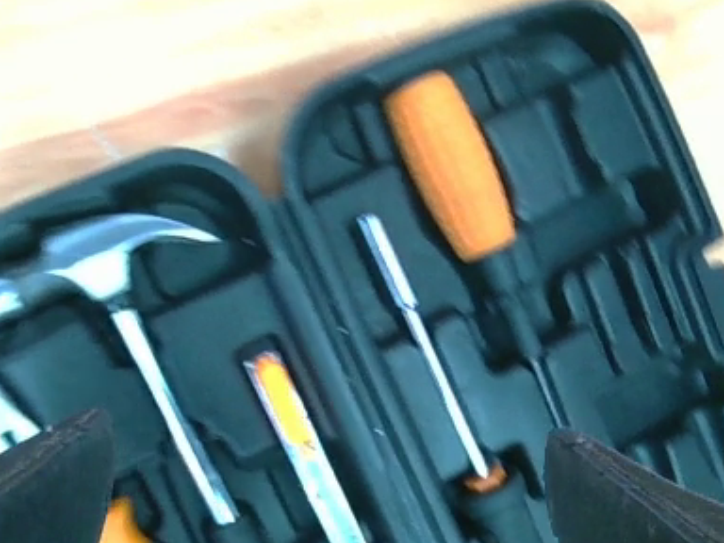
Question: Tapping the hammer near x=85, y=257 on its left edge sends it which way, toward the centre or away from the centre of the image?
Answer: Toward the centre

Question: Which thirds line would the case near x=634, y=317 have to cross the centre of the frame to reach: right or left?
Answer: Left

